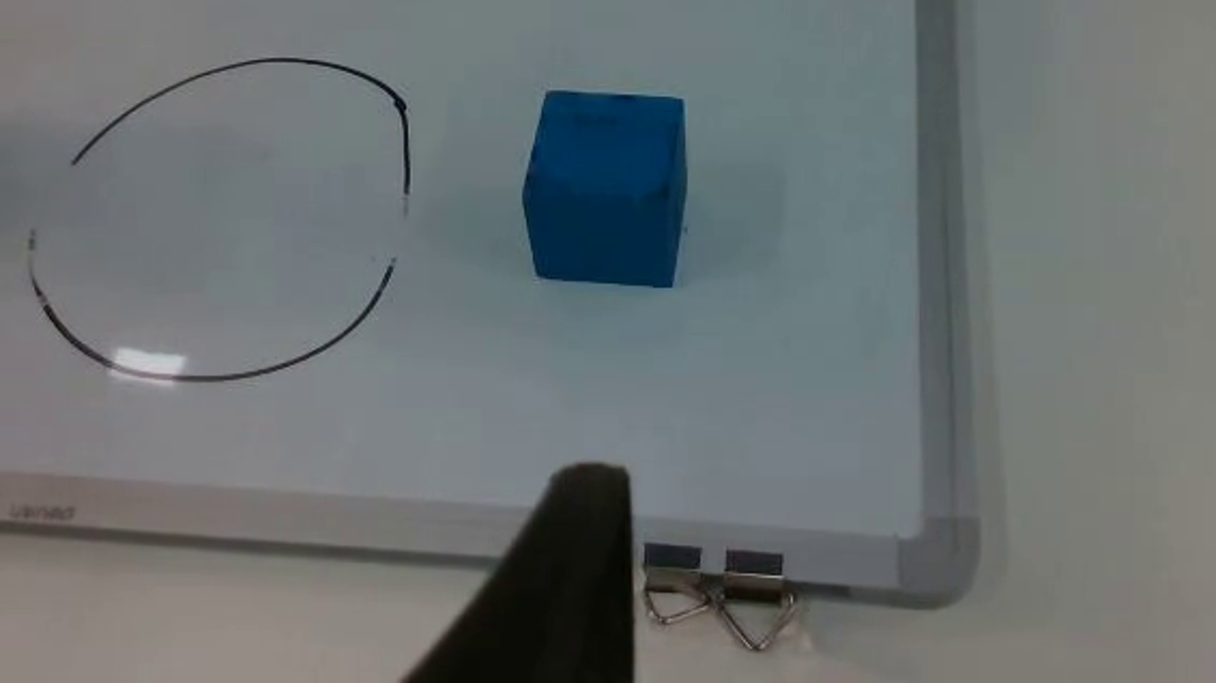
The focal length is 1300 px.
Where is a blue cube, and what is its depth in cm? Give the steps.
Position in the image: (604, 194)
Endpoints: (598, 280), (611, 96)
Apparent size = √((611 − 598)² + (280 − 96)²) = 184 px
Real size ≈ 6.6 cm
Distance = focal length × real size / apparent size = 1300 × 6.6 / 184 = 46.6 cm
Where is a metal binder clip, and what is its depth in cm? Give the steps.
Position in the image: (671, 565)
Endpoints: (677, 546), (677, 621)
Apparent size = 621 − 546 = 75 px
Real size ≈ 2.2 cm
Distance = focal length × real size / apparent size = 1300 × 2.2 / 75 = 38.1 cm
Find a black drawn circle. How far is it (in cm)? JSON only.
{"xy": [304, 61], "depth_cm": 55.6}
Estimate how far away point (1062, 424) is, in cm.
43.3
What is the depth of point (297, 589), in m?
0.408
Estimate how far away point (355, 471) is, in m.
0.430
